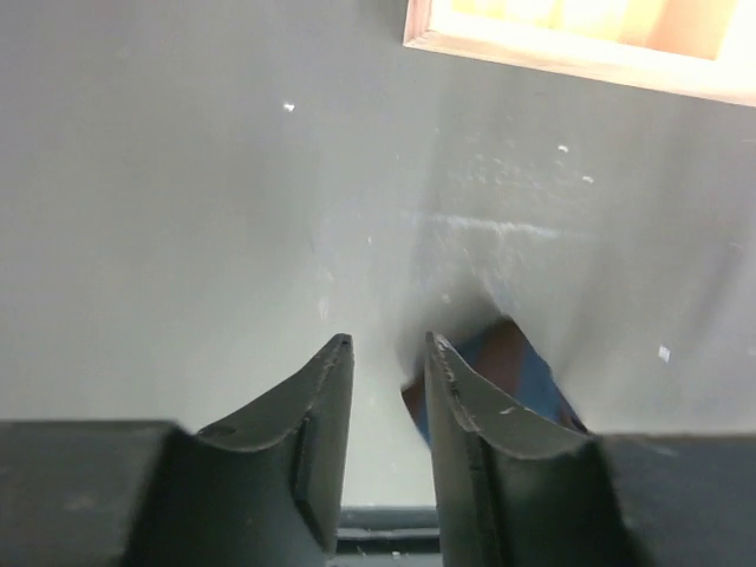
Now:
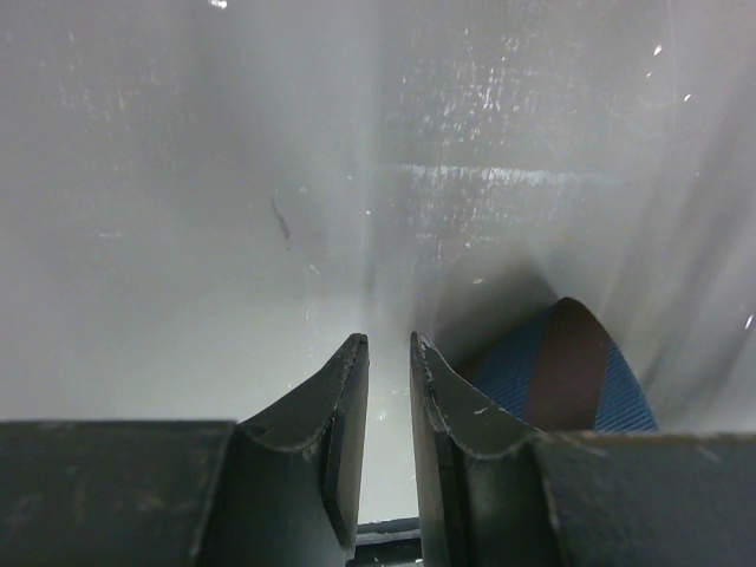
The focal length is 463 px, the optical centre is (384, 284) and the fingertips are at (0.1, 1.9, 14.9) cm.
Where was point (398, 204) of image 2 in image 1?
[413, 240]
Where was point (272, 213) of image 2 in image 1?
[306, 240]
